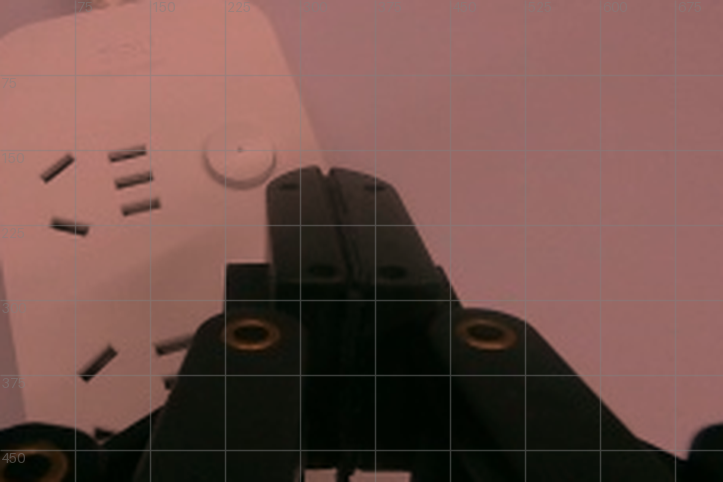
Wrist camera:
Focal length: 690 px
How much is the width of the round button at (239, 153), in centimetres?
Roughly 1.4 cm
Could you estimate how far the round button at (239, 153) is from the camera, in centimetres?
Roughly 13.9 cm
